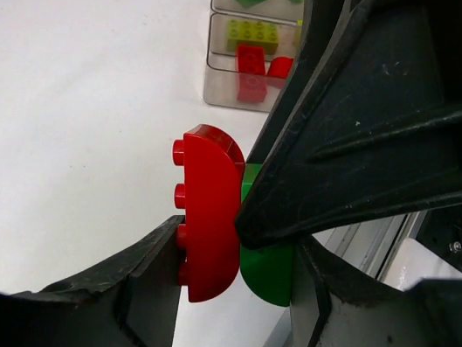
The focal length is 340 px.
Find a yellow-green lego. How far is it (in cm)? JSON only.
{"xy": [244, 31], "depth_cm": 40.7}
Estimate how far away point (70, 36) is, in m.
0.393
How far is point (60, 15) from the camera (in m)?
0.403
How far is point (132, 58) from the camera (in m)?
0.395
